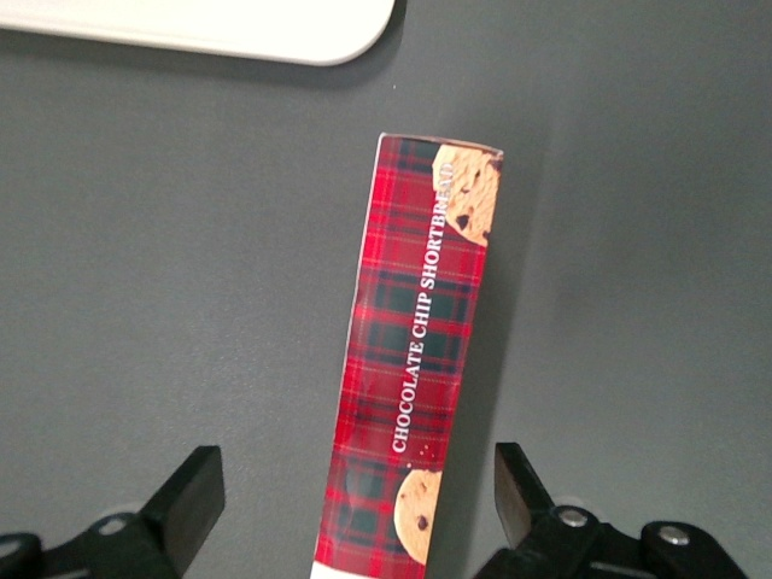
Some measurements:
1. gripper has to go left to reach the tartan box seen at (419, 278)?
No
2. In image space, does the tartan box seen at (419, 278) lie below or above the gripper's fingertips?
Above
